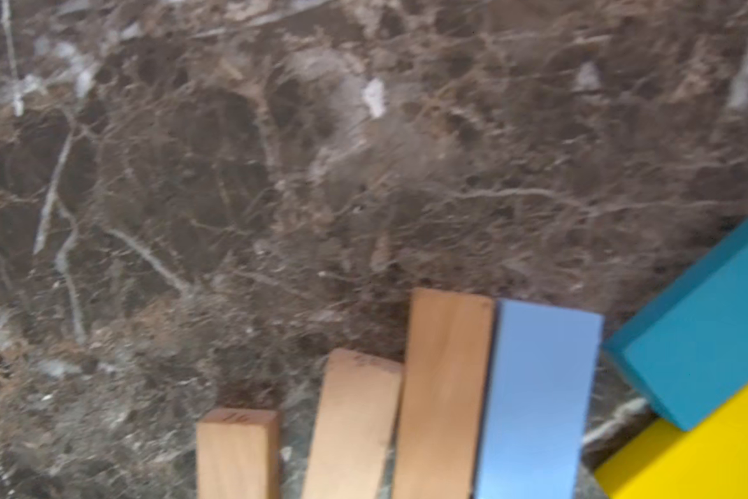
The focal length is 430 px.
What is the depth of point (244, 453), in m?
0.141
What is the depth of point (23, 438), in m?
0.165
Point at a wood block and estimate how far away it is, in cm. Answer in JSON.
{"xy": [359, 400], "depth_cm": 13.6}
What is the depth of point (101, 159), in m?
0.154
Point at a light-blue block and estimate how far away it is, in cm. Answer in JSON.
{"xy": [545, 341], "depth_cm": 13.0}
